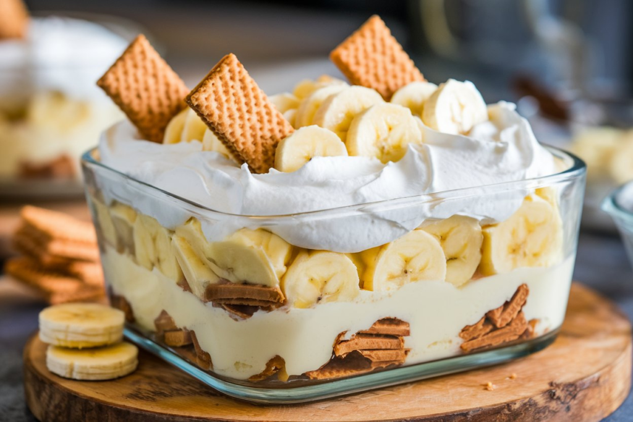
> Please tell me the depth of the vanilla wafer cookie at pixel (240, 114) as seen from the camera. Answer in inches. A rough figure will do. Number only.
18
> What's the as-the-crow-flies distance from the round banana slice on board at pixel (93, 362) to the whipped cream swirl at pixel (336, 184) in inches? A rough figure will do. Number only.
5
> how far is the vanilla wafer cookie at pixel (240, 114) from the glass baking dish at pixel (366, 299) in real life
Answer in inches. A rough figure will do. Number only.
3
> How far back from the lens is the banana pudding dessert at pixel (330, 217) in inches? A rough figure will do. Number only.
16
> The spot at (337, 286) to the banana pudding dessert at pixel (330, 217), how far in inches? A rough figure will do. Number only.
1
